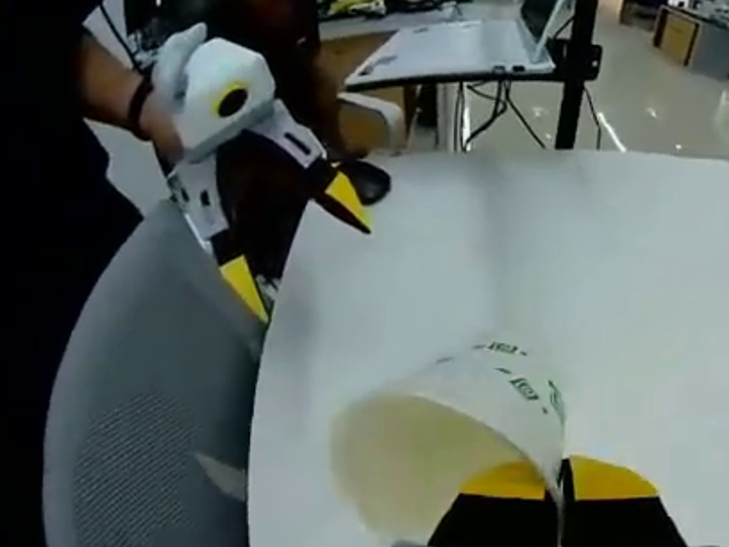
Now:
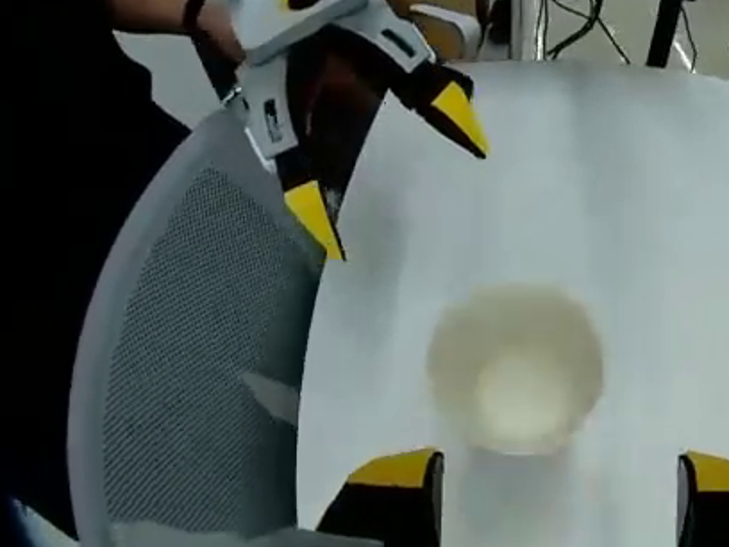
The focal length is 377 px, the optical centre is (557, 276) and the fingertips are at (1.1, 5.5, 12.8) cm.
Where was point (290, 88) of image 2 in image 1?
[219, 181]
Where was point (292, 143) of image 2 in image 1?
[223, 226]
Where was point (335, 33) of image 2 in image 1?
[249, 136]
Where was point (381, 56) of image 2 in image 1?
[284, 154]
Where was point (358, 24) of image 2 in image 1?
[266, 128]
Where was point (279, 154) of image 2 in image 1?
[214, 236]
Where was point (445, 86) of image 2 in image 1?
[334, 178]
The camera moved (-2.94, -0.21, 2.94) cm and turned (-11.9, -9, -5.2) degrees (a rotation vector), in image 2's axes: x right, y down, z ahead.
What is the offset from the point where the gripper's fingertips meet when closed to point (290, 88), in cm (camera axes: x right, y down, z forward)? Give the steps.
In image 1: (219, 181)
Lens distortion: too large to triangulate
Estimated depth: about 15.1 cm
Right of the camera: about -14.9 cm
Down from the camera: about -10.5 cm
Offset = (right, down, depth) - fingertips = (-14.9, -10.5, 15.1) - (1.1, 5.5, 12.8) = (-16.0, -16.0, 2.3) cm
Would the fingertips close on that exact spot? no
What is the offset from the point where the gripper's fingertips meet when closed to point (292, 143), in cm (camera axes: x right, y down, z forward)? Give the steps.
In image 1: (223, 226)
Lens distortion: too large to triangulate
Estimated depth: about 15.6 cm
Right of the camera: about -14.2 cm
Down from the camera: about -7.1 cm
Offset = (right, down, depth) - fingertips = (-14.2, -7.1, 15.6) - (1.1, 5.5, 12.8) = (-15.3, -12.6, 2.8) cm
Would the fingertips close on that exact spot? no
